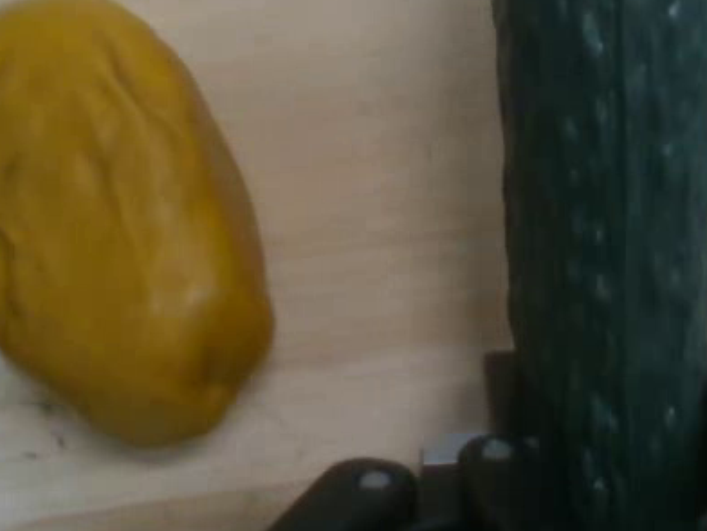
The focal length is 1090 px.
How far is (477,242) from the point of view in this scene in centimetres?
22.3

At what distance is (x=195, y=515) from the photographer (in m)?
0.23

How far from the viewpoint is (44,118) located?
199 millimetres

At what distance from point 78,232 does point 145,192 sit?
14 millimetres

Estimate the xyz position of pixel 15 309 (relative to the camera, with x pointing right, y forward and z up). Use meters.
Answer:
(-0.060, 0.200, -0.008)

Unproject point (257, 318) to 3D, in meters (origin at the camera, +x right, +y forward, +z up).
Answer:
(-0.018, 0.206, -0.010)

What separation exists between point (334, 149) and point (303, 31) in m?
0.03

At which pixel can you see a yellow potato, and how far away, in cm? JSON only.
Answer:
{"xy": [100, 212], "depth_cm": 19.5}

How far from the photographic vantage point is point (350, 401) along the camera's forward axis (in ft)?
0.74

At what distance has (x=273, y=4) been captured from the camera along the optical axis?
233 millimetres

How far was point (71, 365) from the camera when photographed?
0.651 ft

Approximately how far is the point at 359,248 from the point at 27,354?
68mm

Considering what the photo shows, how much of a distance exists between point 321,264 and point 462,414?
42mm

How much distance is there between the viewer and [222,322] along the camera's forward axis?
0.649 feet

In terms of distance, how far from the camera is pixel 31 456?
0.24 metres
